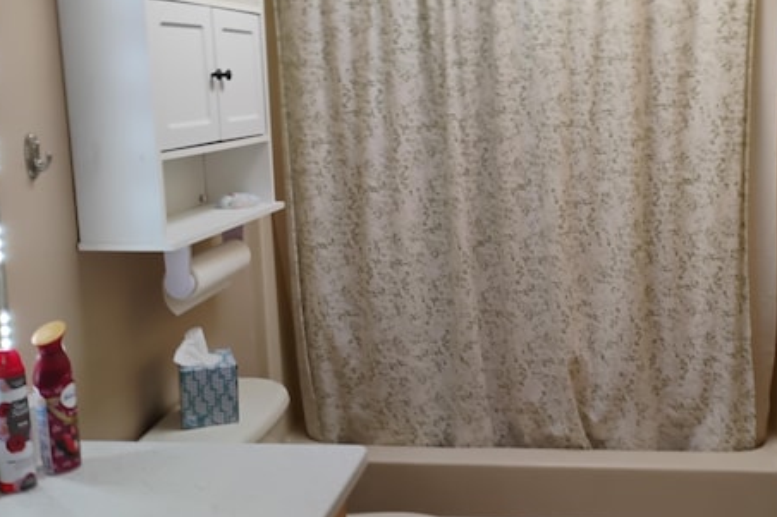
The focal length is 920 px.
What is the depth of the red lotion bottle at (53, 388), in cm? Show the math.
Endpoints: (46, 323), (63, 473)
True size ≈ 24.3 cm
Apparent size = √((63 - 46)² + (473 - 323)²) = 151 px
Distance from the camera = focal length · true size / apparent size = 920 · 24.3 / 151 = 148.1 cm
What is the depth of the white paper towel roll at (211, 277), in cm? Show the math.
Endpoints: (164, 261), (250, 261)
True size ≈ 18.3 cm
Apparent size = 250 - 164 = 86 px
Distance from the camera = focal length · true size / apparent size = 920 · 18.3 / 86 = 195.8 cm
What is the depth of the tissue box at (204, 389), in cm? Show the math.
Endpoints: (211, 352), (211, 427)
True size ≈ 16.0 cm
Apparent size = 427 - 352 = 75 px
Distance from the camera = focal length · true size / apparent size = 920 · 16.0 / 75 = 196.3 cm
